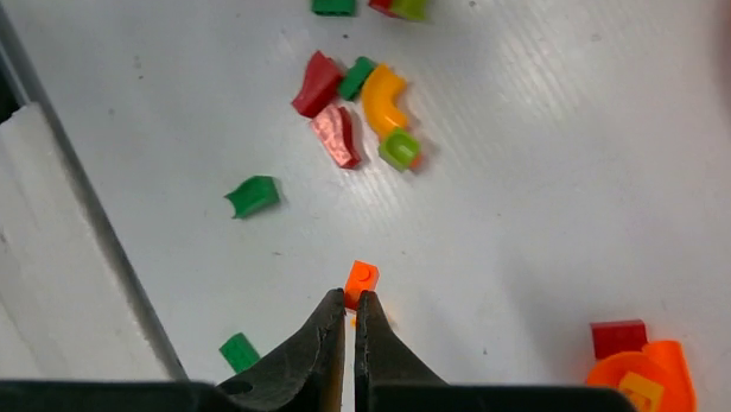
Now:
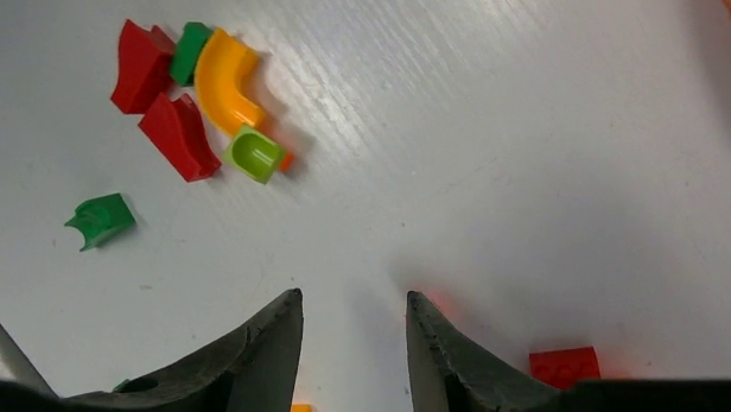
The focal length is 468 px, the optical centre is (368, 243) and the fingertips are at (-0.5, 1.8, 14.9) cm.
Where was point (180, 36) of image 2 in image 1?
[352, 65]
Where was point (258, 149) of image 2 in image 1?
[404, 145]
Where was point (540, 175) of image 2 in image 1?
[608, 184]
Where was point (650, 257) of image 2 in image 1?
[689, 250]
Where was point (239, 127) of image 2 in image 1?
[391, 129]
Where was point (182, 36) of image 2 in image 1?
[353, 65]
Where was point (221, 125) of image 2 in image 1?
[376, 127]
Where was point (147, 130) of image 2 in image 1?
[314, 128]
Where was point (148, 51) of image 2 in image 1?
[328, 73]
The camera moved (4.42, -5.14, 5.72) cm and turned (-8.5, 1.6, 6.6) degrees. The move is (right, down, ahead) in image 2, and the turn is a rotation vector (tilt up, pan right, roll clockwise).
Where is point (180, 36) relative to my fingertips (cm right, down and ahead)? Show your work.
Same point in image 1: (352, 65)
Lens distortion: small
Corrected for the turn = (352, 65) rotated by (8.5, -1.6, -6.6) degrees = (311, -16)
Disparity in x = 311 − 180 = 131 px
Pixels from centre = 311 − 368 = -57 px
Depth = (focal length × move right − pixels from centre × move ahead) / disparity = (468 × 4.42 − (-57) × 5.72) / 131 = (2068.56 − (-326.04)) / 131 = 2394.6 / 131 = 18.3 cm
Right of the camera = (x − centre x) × depth / focal length = (180 − 368) × 18.3 / 468 = -7.4 cm
Down from the camera = (y − centre y) × depth / focal length = (36 − 243) × 18.3 / 468 = -8.1 cm
From the fingertips = (right, down, depth) − fingertips = (-7.4, -8.1, 18.3) − (-0.5, 1.8, 14.9) = (-6.9, -9.9, 3.4) cm
Between the fingers? no
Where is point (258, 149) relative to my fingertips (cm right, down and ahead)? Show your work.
Same point in image 1: (404, 145)
Lens distortion: small
Corrected for the turn = (404, 145) rotated by (8.5, -1.6, -6.6) degrees = (376, 67)
Disparity in x = 376 − 258 = 118 px
Pixels from centre = 376 − 368 = 8 px
Depth = (focal length × move right − pixels from centre × move ahead) / disparity = (468 × 4.42 − 8 × 5.72) / 118 = (2068.56 − 45.76) / 118 = 2022.8 / 118 = 17.1 cm
Right of the camera = (x − centre x) × depth / focal length = (258 − 368) × 17.1 / 468 = -4.0 cm
Down from the camera = (y − centre y) × depth / focal length = (149 − 243) × 17.1 / 468 = -3.4 cm
From the fingertips = (right, down, depth) − fingertips = (-4.0, -3.4, 17.1) − (-0.5, 1.8, 14.9) = (-3.5, -5.2, 2.2) cm
Between the fingers? no
